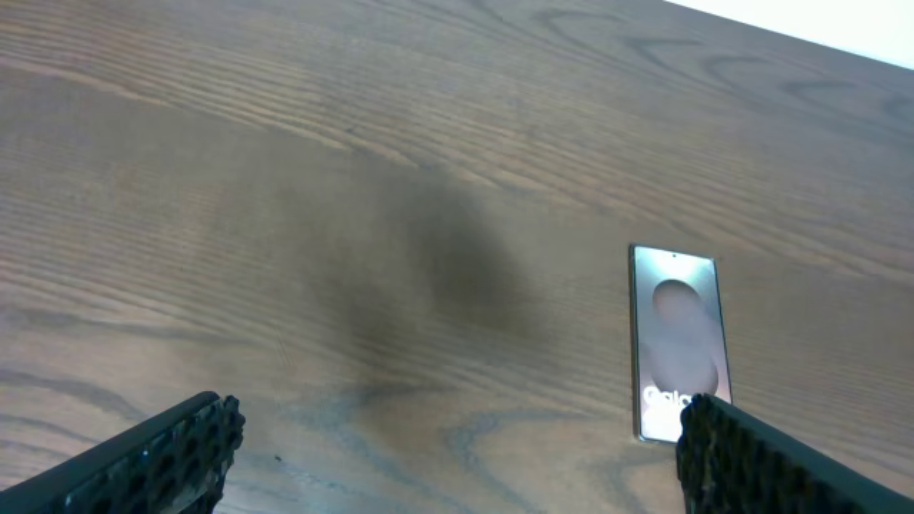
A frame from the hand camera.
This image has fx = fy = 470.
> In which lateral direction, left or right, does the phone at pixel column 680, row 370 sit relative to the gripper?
right
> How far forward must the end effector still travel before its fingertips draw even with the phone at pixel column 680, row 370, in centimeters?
The phone at pixel column 680, row 370: 22 centimeters.
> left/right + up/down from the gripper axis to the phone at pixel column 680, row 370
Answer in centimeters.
It's 17 centimeters to the right and 17 centimeters down.
